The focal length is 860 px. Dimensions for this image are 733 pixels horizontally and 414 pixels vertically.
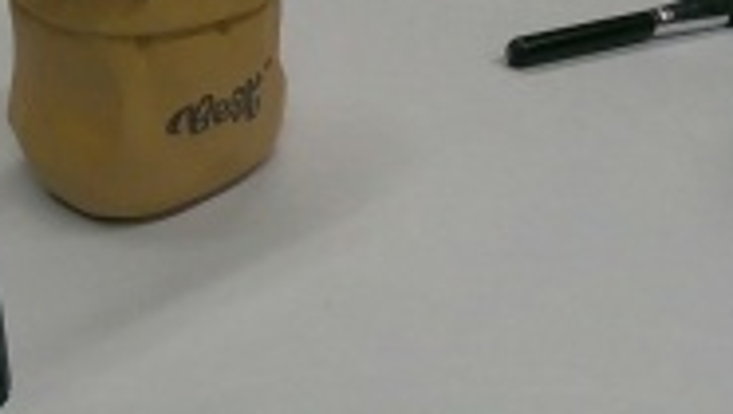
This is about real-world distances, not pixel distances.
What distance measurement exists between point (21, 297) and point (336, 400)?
0.088 m

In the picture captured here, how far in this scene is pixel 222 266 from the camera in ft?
0.785

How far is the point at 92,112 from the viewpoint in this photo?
0.748 feet

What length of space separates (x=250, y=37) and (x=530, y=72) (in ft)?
0.487

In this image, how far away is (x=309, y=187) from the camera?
0.896ft

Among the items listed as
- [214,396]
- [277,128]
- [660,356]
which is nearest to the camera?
[214,396]

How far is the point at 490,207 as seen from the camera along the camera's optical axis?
10.80 inches

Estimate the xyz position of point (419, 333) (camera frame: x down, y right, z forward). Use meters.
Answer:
(0.033, 0.014, 0.226)

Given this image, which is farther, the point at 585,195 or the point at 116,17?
the point at 585,195

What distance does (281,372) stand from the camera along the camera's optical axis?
8.28 inches

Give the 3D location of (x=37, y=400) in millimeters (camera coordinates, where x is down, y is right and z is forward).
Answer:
(45, -76, 196)

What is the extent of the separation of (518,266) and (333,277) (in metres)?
0.055

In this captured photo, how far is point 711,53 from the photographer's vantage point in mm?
378

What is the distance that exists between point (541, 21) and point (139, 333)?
0.252 metres

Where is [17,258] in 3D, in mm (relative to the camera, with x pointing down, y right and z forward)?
(14, -97, 234)

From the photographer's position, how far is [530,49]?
13.62 inches

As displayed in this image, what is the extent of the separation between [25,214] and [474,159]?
147mm

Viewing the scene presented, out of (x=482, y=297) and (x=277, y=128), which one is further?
(x=277, y=128)

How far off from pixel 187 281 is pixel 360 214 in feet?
0.195

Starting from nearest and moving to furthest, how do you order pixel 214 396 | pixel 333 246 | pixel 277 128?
pixel 214 396
pixel 333 246
pixel 277 128

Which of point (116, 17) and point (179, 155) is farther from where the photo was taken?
point (179, 155)

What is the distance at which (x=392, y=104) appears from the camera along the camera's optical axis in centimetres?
32.0

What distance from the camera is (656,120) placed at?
32.8 centimetres
